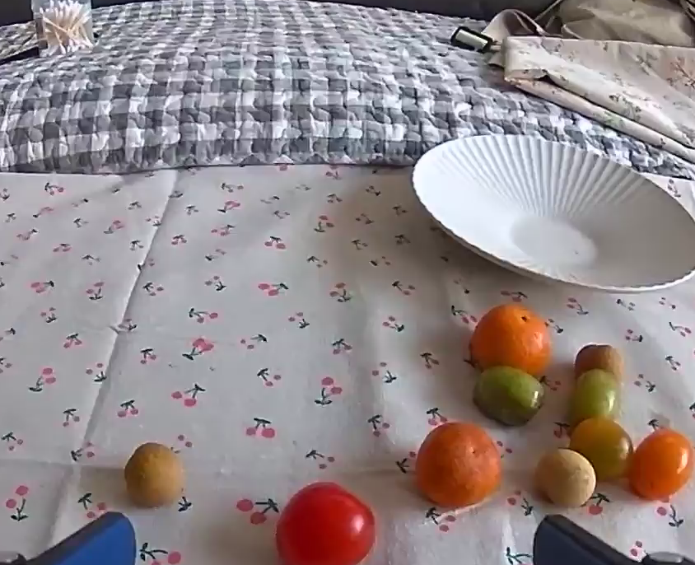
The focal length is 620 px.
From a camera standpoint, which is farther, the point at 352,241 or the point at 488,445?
the point at 352,241

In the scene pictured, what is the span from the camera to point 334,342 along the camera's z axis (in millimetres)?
345

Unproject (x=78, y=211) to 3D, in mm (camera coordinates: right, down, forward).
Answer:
(-213, -62, 458)

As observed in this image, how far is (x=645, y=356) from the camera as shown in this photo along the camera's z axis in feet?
1.140

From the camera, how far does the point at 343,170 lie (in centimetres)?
50.9

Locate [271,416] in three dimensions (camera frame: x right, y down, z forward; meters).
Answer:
(-0.038, 0.066, 0.300)

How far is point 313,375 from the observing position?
0.324 m

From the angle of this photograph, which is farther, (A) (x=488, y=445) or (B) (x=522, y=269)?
(B) (x=522, y=269)

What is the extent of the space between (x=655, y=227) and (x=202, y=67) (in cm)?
41.4

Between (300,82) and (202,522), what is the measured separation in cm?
40.7

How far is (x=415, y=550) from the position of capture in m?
0.238

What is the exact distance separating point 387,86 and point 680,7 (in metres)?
0.574

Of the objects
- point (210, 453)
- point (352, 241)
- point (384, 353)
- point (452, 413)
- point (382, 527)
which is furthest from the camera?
point (352, 241)

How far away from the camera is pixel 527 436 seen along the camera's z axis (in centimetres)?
29.4

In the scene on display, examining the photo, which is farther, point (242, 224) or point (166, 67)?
point (166, 67)

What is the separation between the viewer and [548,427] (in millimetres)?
301

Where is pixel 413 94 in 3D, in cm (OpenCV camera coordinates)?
(6.1, -17.4, 54.6)

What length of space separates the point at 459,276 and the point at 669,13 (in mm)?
654

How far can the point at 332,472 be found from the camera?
27.2 centimetres

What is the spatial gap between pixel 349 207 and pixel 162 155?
170 millimetres

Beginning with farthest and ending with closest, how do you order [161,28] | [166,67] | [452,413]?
1. [161,28]
2. [166,67]
3. [452,413]

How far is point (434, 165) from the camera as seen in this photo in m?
0.458

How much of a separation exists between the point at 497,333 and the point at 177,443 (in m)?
0.172
